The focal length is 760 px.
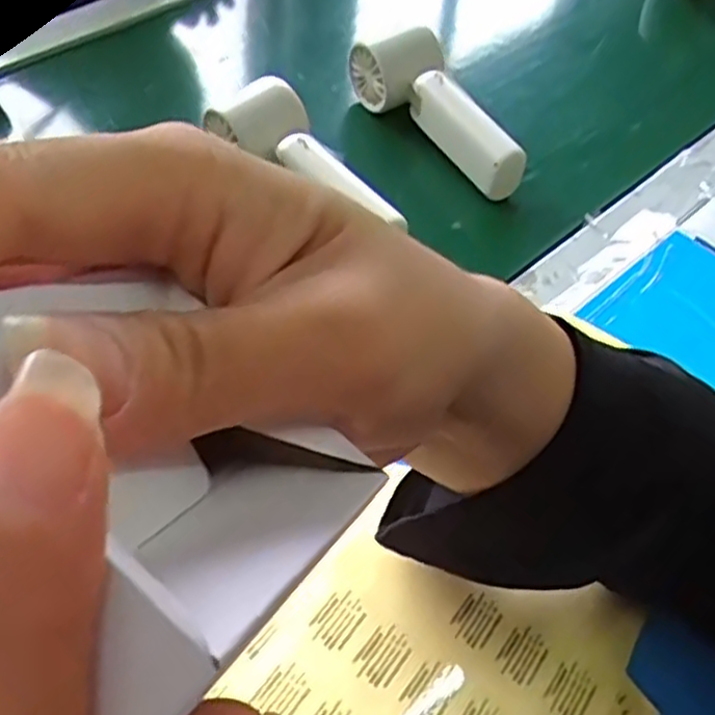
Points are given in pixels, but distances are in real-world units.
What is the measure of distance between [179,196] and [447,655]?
9.67 inches

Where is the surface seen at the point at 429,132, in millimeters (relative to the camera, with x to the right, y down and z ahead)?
(53, -166, 559)

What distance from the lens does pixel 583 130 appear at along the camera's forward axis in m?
0.602

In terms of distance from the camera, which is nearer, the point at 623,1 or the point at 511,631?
the point at 511,631

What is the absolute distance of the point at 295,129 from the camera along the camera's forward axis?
0.495 metres

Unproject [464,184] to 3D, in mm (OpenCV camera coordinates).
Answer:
(77, -125, 548)

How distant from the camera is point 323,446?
13.2 cm

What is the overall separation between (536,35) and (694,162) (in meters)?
0.179

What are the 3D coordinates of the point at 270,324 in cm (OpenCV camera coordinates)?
(-1.4, -0.5, 11.8)

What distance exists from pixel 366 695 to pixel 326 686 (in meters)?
0.016

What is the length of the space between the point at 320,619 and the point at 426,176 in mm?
368

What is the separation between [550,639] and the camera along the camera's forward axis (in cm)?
31.9

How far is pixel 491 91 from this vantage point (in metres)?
0.649

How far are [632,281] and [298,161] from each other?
0.225 m

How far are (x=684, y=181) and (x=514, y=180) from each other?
136mm

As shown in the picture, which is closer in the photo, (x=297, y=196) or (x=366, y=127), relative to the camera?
(x=297, y=196)

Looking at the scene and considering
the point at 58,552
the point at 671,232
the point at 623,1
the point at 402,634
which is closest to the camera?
the point at 58,552

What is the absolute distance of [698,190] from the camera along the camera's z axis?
1.788 feet

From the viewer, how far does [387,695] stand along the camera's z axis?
0.297m

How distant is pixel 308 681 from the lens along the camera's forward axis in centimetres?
29.8

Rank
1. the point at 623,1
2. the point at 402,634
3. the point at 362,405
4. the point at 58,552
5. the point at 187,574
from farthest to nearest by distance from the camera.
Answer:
the point at 623,1
the point at 402,634
the point at 362,405
the point at 187,574
the point at 58,552

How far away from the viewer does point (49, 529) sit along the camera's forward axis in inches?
2.92

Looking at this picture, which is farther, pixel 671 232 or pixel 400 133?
pixel 400 133
